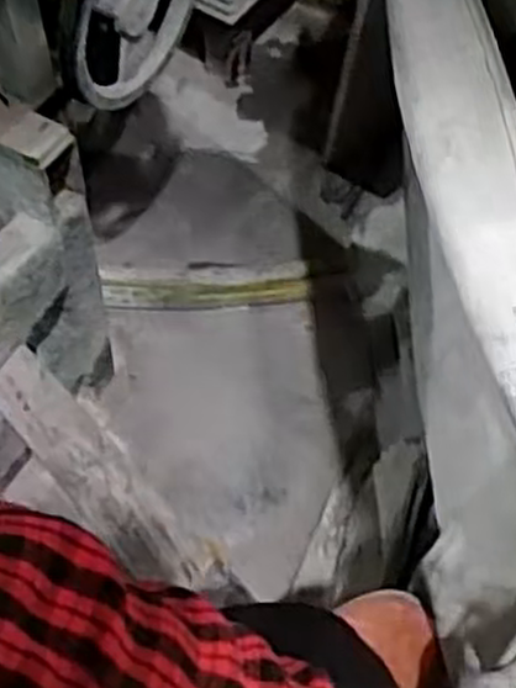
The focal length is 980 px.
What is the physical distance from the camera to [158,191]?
141.5 cm

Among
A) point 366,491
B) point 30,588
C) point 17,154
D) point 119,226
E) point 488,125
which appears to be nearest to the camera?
point 30,588

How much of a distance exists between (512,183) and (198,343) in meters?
0.700

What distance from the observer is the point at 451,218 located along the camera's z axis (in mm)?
720

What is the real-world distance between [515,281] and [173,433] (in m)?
0.715

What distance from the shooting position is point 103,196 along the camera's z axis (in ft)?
4.827

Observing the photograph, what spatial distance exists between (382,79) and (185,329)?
1.399 ft

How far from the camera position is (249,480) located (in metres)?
1.276

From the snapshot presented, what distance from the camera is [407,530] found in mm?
1074

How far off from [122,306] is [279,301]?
21.4cm

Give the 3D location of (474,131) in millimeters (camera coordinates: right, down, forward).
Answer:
(165, -162, 724)

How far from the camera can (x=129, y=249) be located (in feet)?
4.438

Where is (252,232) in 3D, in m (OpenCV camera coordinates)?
(-0.008, -0.161, 1.401)

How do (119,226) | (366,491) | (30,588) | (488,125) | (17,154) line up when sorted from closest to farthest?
1. (30,588)
2. (488,125)
3. (17,154)
4. (366,491)
5. (119,226)

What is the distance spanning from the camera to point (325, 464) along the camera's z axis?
1.291 m

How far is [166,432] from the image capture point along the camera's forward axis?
1.300 m

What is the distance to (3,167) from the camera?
3.000ft

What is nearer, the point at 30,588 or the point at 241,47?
the point at 30,588

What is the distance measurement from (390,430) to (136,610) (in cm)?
95.6

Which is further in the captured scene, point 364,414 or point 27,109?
point 364,414

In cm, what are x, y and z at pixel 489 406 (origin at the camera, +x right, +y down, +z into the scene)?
(21.4, 5.7, 90.1)

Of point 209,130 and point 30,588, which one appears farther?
point 209,130

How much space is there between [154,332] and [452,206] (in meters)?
0.681
